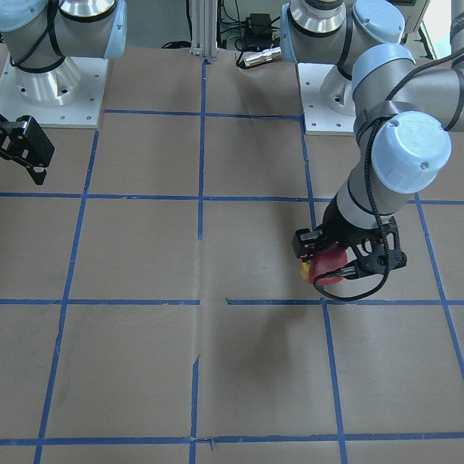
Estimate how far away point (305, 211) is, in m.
0.970
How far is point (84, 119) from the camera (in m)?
1.052
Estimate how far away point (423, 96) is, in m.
0.520
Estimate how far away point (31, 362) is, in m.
0.785
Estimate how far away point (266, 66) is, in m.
1.174
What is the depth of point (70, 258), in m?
0.890
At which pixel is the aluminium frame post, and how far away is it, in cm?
(203, 13), 108.9 cm
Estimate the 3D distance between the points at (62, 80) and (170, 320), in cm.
62.2
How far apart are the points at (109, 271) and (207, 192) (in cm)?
27.0
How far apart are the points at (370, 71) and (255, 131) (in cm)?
55.9
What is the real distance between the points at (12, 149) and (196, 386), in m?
0.483
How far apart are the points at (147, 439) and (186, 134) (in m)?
0.653
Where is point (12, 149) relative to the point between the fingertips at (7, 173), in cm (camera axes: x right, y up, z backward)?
3.9, 1.9, 6.4
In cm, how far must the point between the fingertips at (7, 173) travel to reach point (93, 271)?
33.5
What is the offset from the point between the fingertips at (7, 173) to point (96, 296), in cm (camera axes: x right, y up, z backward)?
3.0, -19.5, -27.4
